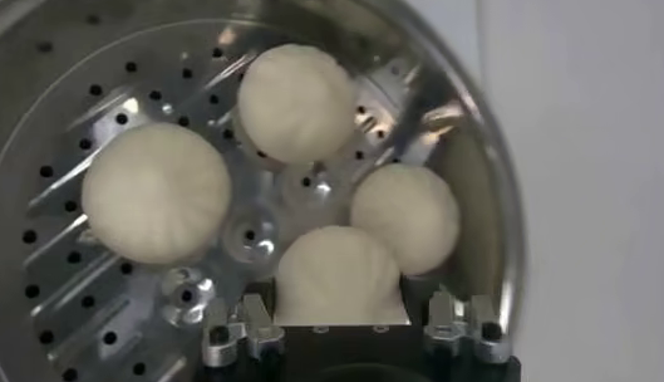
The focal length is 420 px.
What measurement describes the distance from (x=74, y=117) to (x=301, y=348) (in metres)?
0.187

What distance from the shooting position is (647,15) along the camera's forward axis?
1.343 ft

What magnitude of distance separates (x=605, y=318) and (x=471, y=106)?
255 mm

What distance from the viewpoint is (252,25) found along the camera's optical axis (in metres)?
0.275

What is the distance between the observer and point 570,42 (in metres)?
0.434

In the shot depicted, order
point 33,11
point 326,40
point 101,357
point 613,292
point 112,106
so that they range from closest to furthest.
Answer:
1. point 33,11
2. point 101,357
3. point 112,106
4. point 326,40
5. point 613,292

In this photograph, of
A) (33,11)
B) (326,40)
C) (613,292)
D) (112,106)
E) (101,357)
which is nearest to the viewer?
(33,11)

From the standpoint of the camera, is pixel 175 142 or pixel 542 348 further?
pixel 542 348

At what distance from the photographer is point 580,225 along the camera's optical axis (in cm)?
39.7

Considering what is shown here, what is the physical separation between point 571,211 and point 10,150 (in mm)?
447

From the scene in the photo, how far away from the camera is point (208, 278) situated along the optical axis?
0.793ft

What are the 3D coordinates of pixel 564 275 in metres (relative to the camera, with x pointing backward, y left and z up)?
(-0.393, -0.219, -0.080)

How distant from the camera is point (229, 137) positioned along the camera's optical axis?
262mm

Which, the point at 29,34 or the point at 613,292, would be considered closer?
the point at 29,34

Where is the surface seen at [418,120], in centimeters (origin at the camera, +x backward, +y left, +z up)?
(-29.2, -6.0, 5.0)

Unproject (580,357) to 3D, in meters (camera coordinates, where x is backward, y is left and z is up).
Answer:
(-0.373, -0.223, -0.150)

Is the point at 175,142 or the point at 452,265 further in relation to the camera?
the point at 452,265

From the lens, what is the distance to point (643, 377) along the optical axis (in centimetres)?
35.7

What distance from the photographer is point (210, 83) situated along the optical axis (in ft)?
0.868

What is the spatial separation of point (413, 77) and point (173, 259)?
0.185m

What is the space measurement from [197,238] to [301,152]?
0.249 ft

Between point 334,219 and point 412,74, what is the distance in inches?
4.24

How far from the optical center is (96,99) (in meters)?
0.238
